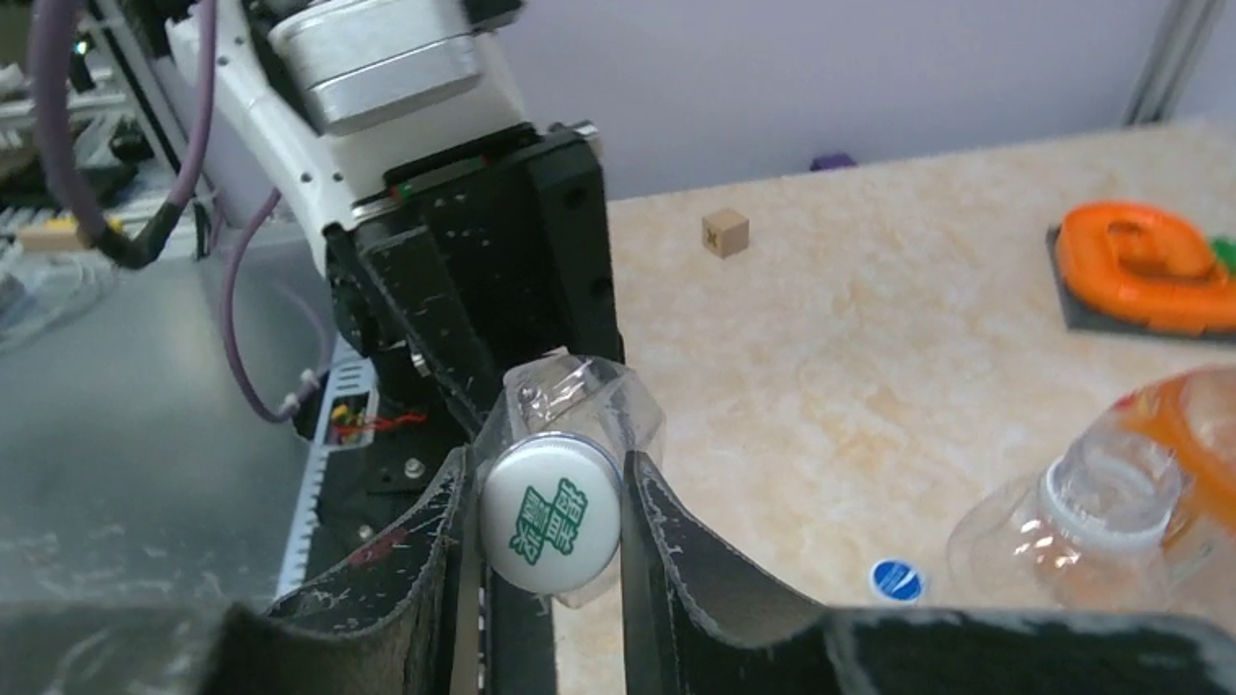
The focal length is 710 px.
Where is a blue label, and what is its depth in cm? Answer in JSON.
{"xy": [896, 581], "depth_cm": 37.9}
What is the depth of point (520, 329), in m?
0.254
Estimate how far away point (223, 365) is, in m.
0.595
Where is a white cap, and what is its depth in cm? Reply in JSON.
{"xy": [551, 487], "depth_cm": 13.5}
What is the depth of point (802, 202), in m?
0.687
